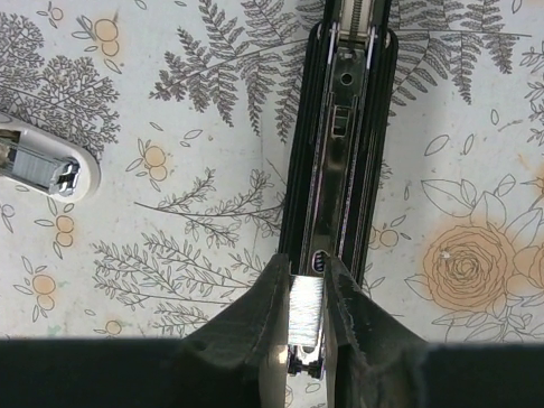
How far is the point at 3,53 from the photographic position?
0.715 ft

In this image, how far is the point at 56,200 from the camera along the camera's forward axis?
227mm

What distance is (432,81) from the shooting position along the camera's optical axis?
0.180 metres

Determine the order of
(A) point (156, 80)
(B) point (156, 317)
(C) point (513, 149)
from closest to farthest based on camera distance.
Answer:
(C) point (513, 149) → (A) point (156, 80) → (B) point (156, 317)

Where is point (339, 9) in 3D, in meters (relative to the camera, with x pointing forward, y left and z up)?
(0.158, -0.025, 0.070)

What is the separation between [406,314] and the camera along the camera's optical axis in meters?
0.201

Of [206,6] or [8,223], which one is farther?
[8,223]

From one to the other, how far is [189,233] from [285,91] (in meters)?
0.081

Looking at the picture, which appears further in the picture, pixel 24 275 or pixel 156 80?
pixel 24 275

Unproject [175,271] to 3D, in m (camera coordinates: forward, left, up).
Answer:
(0.221, 0.047, -0.034)

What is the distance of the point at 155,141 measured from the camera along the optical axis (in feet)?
0.691

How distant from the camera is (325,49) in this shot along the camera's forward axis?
0.528 feet

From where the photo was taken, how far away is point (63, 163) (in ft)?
0.682

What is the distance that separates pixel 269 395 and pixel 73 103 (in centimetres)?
18.6

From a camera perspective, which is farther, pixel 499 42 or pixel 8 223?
pixel 8 223

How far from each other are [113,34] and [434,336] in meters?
0.203

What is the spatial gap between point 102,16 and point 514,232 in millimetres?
208

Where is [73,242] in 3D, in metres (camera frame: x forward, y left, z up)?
(0.229, 0.100, -0.020)

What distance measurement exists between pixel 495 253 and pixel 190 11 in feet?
0.564

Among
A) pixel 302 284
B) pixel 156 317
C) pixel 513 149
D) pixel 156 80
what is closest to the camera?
pixel 302 284

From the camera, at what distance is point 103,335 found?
236 mm

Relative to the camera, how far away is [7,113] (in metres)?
0.223

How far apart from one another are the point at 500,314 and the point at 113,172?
19.4cm
